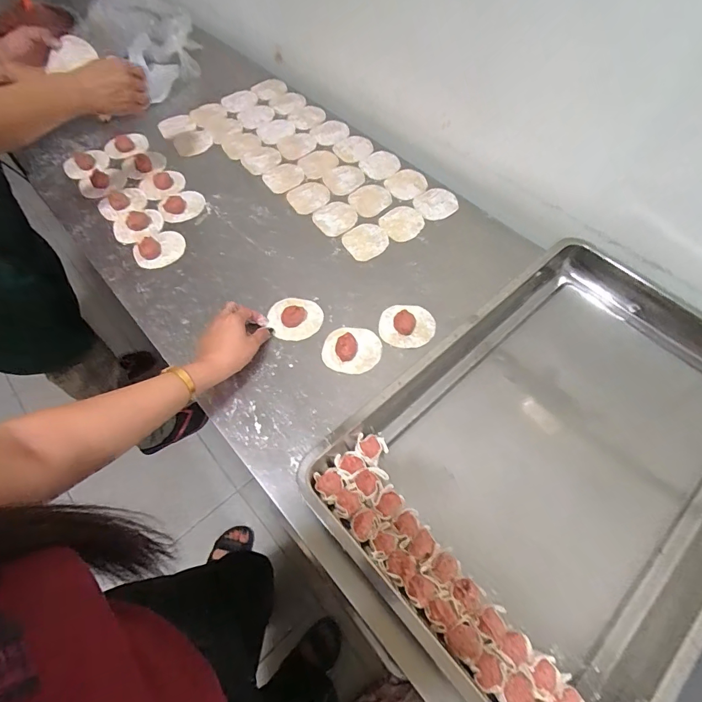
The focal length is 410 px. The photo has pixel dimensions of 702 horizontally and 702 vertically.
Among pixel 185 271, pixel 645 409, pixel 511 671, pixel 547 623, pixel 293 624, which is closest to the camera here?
pixel 511 671

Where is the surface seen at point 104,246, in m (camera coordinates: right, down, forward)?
(-0.424, -0.179, 0.696)

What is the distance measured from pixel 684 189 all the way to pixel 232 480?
1.223 m

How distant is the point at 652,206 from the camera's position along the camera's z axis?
1.933 ft

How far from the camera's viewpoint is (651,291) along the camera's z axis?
61.0 cm

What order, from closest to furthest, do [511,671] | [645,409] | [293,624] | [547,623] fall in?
[511,671], [547,623], [645,409], [293,624]

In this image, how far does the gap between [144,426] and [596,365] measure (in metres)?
0.609

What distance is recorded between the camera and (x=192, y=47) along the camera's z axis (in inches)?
39.19

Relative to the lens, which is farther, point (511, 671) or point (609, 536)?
point (609, 536)

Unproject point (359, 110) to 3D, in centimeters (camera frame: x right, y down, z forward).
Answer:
(2.1, -64.7, 109.0)

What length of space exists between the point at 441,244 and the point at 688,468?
464mm

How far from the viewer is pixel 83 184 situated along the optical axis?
0.776 m

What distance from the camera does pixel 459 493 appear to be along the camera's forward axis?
1.622 feet

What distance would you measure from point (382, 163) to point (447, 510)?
2.111 ft

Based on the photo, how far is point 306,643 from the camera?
1.031 meters

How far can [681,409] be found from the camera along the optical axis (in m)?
0.559

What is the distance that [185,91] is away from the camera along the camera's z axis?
932mm

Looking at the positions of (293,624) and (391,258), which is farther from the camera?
(293,624)

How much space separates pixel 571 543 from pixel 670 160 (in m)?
0.518

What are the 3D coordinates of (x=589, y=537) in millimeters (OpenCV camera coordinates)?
(276, 216, 471)

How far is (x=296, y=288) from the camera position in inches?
25.79

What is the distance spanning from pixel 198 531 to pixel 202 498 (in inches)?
3.50

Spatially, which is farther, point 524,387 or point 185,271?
point 185,271
